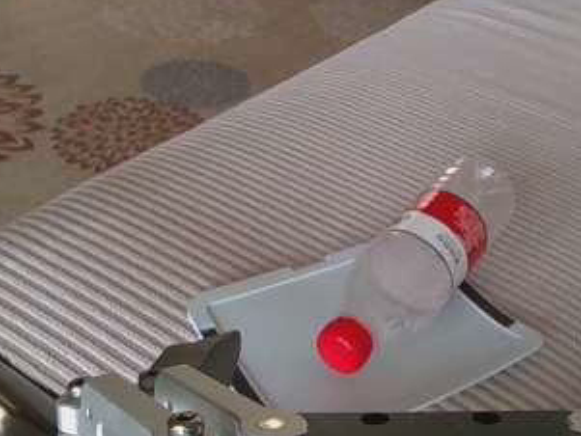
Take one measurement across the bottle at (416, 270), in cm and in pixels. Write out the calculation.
Physical size ≈ 6.0 cm
Edge pixels: (382, 236), (447, 301)
Size in pixels = √((447 - 382)² + (301 - 236)²) = 92 px
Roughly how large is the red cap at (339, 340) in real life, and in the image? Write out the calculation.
Physical size ≈ 3.2 cm
Edge pixels: (325, 326), (363, 364)
Size in pixels = √((363 - 325)² + (364 - 326)²) = 54 px
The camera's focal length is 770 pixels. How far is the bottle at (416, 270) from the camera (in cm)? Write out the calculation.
Distance from the camera = focal length · physical size / size in pixels = 770 · 6.0 / 92 = 50.2 cm
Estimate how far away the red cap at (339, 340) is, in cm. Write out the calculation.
Distance from the camera = focal length · physical size / size in pixels = 770 · 3.2 / 54 = 45.6 cm
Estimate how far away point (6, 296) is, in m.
0.50
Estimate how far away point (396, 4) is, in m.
2.33
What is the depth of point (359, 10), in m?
2.24
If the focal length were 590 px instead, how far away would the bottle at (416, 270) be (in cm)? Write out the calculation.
Distance from the camera = focal length · physical size / size in pixels = 590 · 6.0 / 92 = 38.5 cm
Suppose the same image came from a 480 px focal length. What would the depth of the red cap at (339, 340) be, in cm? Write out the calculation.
Distance from the camera = focal length · physical size / size in pixels = 480 · 3.2 / 54 = 28.4 cm
